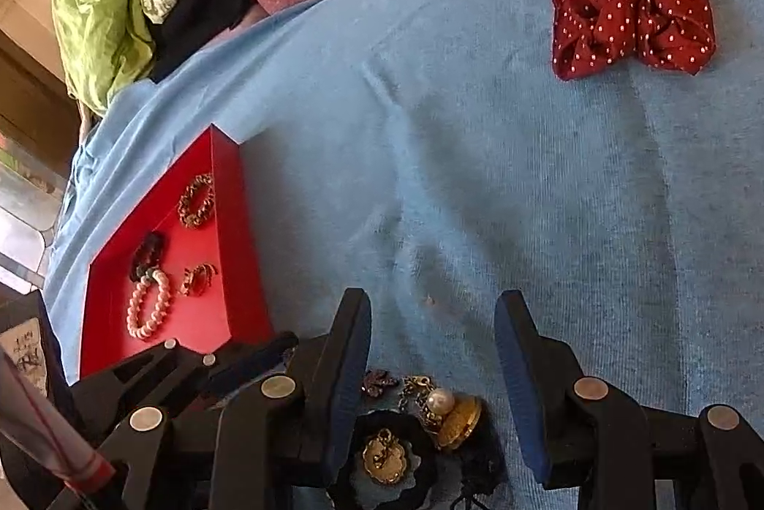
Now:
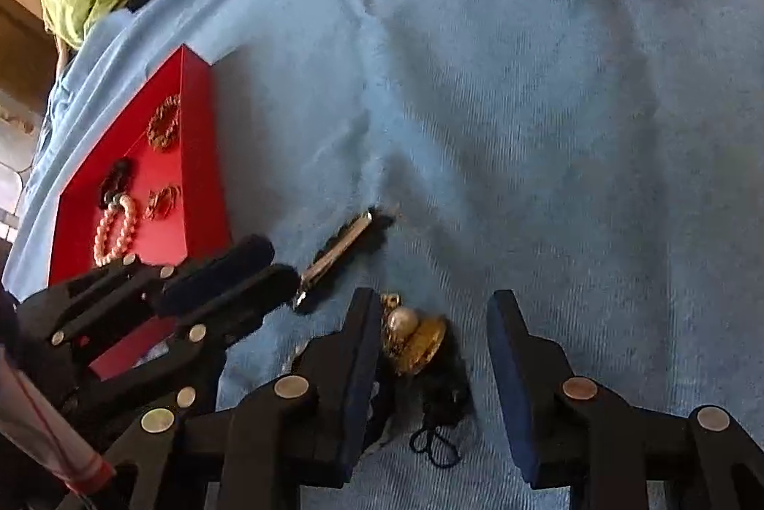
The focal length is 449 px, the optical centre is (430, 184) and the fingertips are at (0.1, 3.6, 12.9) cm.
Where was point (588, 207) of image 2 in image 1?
[608, 291]
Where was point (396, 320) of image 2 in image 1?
[434, 400]
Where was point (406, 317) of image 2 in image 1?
[444, 397]
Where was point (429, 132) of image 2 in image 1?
[459, 222]
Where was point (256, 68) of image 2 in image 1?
[285, 151]
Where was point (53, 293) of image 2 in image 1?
[103, 379]
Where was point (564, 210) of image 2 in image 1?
[586, 294]
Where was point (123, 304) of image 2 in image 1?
[173, 393]
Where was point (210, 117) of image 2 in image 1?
[243, 198]
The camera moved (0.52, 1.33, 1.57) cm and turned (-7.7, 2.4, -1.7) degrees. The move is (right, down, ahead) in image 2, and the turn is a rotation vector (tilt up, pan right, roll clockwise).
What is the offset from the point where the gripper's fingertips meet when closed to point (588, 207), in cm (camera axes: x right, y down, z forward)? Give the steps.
In image 1: (608, 291)
Lens distortion: too large to triangulate
Depth ≈ 15.6 cm
Right of the camera ≈ 5.7 cm
Down from the camera ≈ 0.8 cm
From the fingertips = (right, down, depth) − fingertips = (5.7, 0.8, 15.6) − (0.1, 3.6, 12.9) = (5.6, -2.8, 2.7) cm
Would the fingertips close on that exact spot? no
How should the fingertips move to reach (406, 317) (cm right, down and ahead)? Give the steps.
In image 1: (444, 397)
Lens distortion: too large to triangulate
Depth ≈ 16.4 cm
Right of the camera = (x − centre x) × depth / focal length = (406 − 430) × 16.4 / 449 = -0.9 cm
Down from the camera = (y − centre y) × depth / focal length = (317 − 184) × 16.4 / 449 = 4.9 cm
From the fingertips = (right, down, depth) − fingertips = (-0.9, 4.9, 16.4) − (0.1, 3.6, 12.9) = (-1.0, 1.3, 3.5) cm
Would the fingertips close on that exact spot? no
